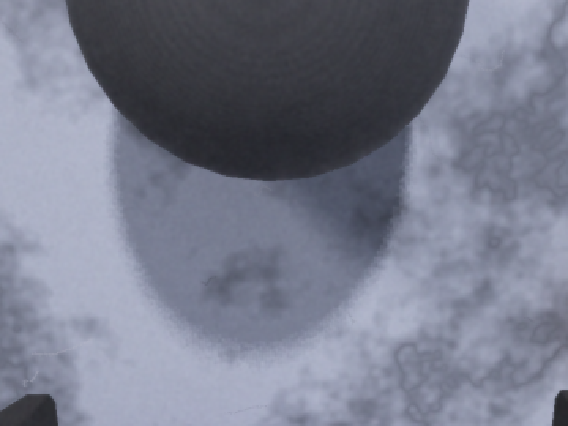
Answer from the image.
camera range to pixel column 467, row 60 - 0.15 metres
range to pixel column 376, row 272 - 0.16 metres
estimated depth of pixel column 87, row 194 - 0.16 metres
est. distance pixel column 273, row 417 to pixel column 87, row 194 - 0.07 metres
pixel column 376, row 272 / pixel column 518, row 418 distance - 0.06 metres
